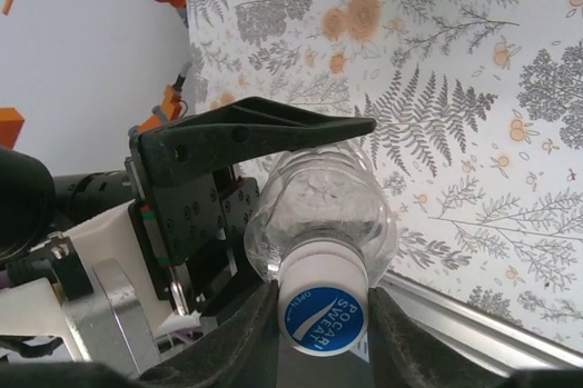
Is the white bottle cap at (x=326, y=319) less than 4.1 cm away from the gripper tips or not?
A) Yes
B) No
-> A
